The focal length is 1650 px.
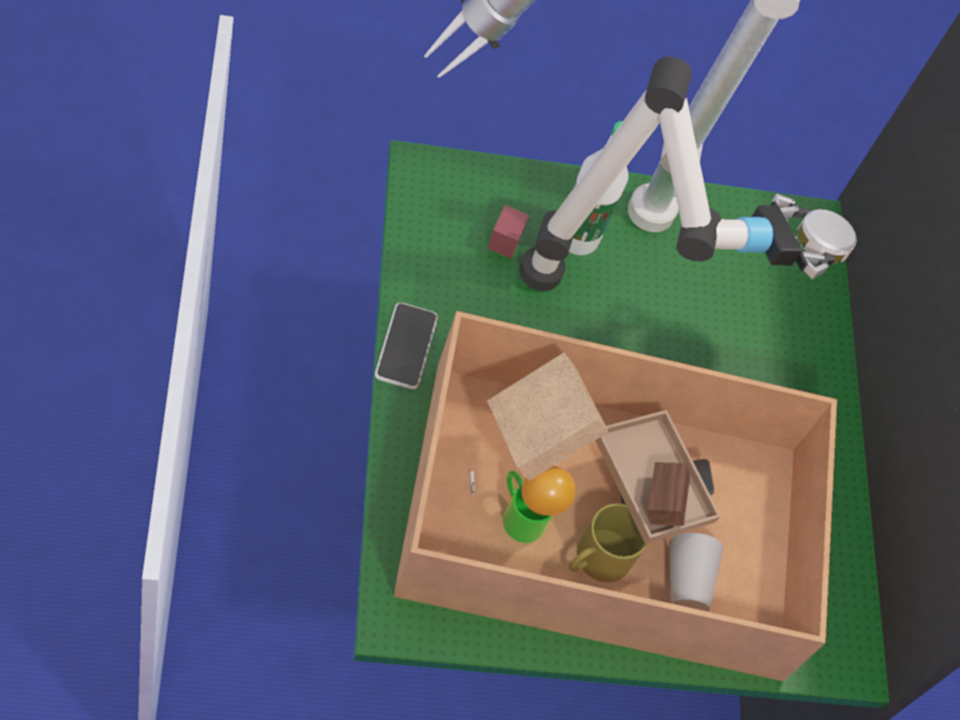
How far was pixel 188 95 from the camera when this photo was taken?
3.63m

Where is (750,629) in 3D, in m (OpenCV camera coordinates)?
(0.382, 0.381, 2.336)

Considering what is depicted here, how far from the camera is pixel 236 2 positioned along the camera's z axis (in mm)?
3782

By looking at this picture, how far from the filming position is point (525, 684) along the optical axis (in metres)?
3.11

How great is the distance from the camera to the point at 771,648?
2.38m

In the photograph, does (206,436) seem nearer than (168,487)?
No

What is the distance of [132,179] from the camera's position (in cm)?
349.7

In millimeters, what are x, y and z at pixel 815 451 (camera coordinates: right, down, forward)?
(519, 142, 2560)

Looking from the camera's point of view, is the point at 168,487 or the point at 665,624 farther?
the point at 665,624

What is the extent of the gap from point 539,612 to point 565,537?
165 mm

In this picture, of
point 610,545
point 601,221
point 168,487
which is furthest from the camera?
point 601,221

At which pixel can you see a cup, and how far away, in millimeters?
(694, 569), 2457 millimeters

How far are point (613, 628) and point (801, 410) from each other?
46.5cm

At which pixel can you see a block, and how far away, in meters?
(508, 231), 2.719 meters

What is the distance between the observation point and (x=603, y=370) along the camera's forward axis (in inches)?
100.65

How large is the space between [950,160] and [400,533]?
1004 millimetres

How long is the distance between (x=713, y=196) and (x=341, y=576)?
100.2cm

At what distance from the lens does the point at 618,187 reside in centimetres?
263.5

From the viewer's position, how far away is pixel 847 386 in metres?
2.76
